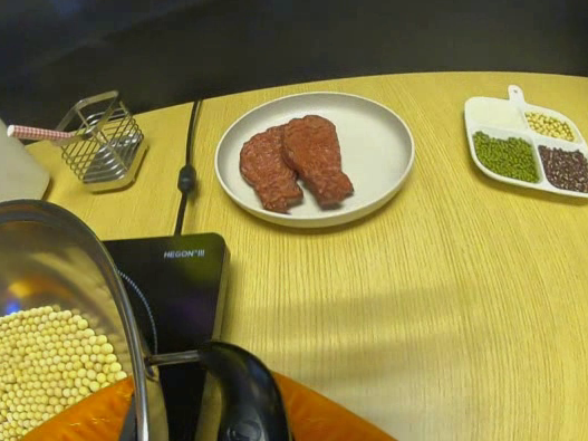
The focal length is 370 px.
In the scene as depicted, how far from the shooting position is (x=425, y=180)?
0.338 meters

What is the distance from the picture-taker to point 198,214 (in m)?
0.353

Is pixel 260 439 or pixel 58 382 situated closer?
pixel 260 439

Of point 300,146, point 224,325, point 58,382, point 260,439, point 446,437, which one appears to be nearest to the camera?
point 260,439

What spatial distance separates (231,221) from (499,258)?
0.251m

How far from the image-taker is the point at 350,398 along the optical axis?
0.720 ft

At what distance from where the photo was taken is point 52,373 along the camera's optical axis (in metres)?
0.147

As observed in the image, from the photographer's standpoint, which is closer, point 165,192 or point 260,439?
point 260,439

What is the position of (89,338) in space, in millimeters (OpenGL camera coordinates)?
(-108, -75, -162)

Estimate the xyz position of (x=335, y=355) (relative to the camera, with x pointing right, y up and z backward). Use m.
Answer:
(0.034, -0.109, -0.243)

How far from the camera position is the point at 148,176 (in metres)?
0.402

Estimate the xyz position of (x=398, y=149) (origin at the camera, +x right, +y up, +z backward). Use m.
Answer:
(0.112, 0.082, -0.356)

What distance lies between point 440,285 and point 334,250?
3.80 inches

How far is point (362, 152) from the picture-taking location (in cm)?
37.1

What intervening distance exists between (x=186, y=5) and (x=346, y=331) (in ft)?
1.565

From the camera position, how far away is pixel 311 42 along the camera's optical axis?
1.487 ft

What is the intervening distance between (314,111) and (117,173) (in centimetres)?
25.4

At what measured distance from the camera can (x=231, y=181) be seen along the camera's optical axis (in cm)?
35.1

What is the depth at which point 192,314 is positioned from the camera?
210mm

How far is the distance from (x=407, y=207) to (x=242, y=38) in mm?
344

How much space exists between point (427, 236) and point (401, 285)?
0.190 ft

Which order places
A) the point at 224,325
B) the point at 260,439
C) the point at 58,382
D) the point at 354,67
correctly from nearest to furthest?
the point at 260,439
the point at 58,382
the point at 224,325
the point at 354,67

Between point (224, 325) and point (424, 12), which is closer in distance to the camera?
point (224, 325)
